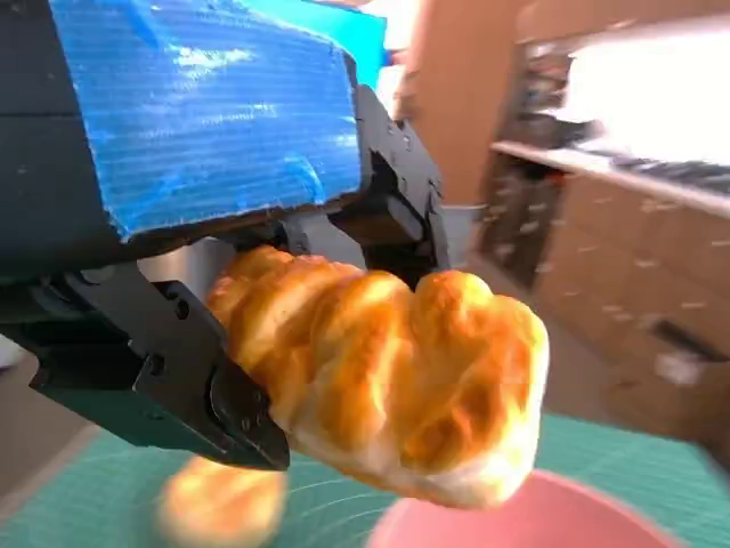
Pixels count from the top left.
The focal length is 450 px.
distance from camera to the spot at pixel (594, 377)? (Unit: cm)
186.8 cm.
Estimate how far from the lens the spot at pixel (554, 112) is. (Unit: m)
2.746 m.
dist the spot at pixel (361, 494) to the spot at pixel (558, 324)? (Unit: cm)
223.2 cm.
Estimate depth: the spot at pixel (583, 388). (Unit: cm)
176.3 cm.
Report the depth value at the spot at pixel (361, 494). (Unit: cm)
36.0 cm.
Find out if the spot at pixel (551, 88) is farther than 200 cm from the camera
Yes.
